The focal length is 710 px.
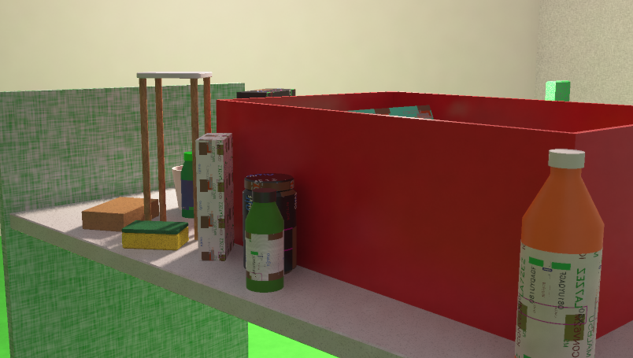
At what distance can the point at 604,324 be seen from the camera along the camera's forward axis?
75.0 cm

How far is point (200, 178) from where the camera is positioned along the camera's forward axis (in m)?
0.994

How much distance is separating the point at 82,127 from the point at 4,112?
0.503 feet

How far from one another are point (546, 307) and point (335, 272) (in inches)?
14.17

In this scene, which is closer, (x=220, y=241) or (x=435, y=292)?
(x=435, y=292)

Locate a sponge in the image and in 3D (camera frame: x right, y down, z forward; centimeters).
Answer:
(155,235), at (-24.0, 8.5, 106.5)

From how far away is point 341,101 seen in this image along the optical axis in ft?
4.160

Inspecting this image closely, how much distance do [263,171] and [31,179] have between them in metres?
0.544

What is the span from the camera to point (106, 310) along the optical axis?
4.864 feet

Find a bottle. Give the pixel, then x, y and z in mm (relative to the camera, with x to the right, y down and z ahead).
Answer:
(560,270), at (210, 79, 614)

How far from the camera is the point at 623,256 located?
75.9cm

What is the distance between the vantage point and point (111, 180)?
145.3 centimetres

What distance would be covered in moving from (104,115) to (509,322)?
0.966 meters

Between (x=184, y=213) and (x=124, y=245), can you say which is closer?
(x=124, y=245)

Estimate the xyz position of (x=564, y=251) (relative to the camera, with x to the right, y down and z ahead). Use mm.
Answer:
(213, 62, 610)

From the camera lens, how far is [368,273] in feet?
2.920

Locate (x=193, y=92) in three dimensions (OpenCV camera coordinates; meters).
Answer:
(-0.188, -0.132, 1.086)

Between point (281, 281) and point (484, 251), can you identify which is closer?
point (484, 251)

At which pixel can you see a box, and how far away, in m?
[116,214], 1.172 m

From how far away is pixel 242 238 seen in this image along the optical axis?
109.2 cm
